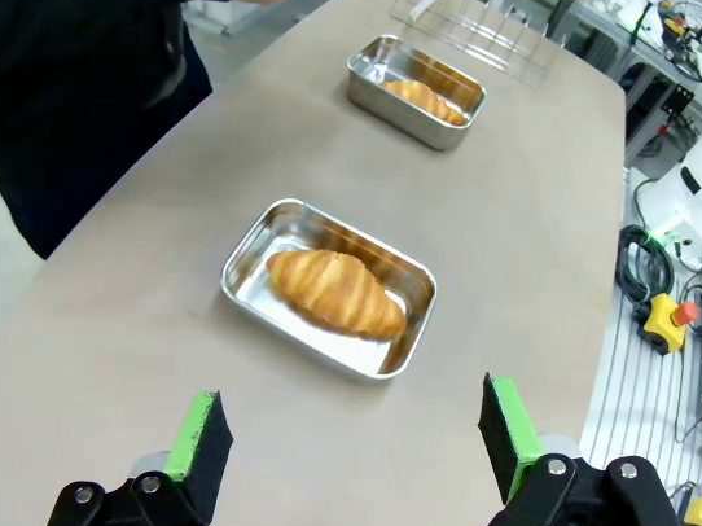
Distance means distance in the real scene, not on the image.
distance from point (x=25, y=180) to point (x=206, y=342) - 0.304 m
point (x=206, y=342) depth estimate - 0.428 m
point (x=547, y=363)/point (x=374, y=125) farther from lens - point (x=374, y=125)
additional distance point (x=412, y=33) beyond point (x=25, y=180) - 0.299 m
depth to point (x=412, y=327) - 0.457 m
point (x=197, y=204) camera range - 0.499 m
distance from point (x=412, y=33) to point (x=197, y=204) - 0.510 m
